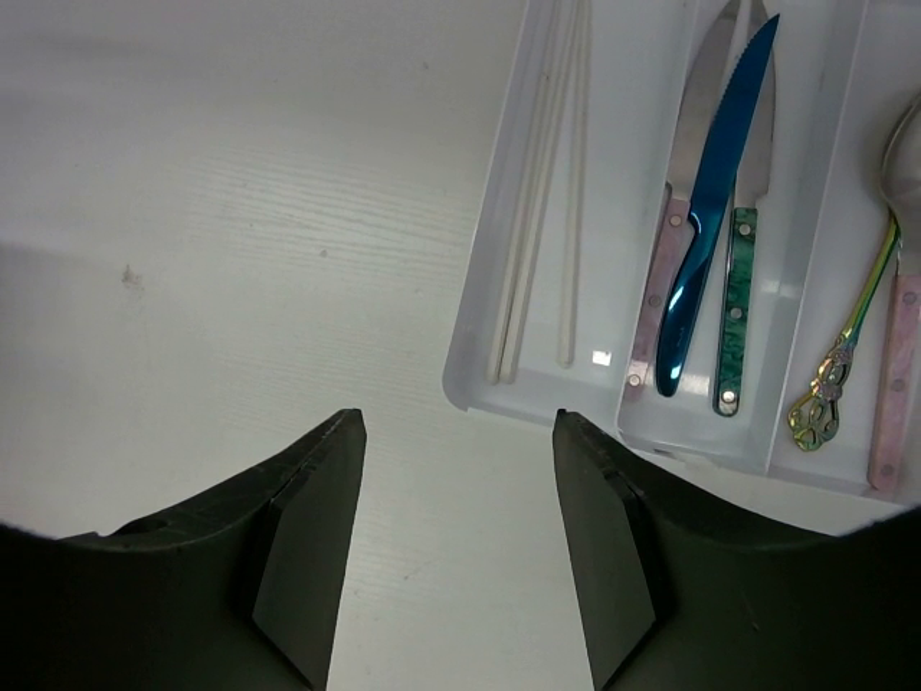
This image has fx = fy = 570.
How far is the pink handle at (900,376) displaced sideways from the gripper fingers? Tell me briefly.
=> Close to 23.4 cm right.
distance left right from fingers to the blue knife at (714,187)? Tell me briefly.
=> 14.1 cm right, roughly.
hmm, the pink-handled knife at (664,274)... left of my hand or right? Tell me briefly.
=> Going by the photo, right.
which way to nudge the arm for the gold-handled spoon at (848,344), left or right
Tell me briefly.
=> Right!
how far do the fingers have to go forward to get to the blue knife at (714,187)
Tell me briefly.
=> 18.7 cm ahead.
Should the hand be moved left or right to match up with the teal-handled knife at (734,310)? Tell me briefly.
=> Confirmed: right.
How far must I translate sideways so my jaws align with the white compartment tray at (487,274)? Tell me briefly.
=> Around 1.8 cm right.
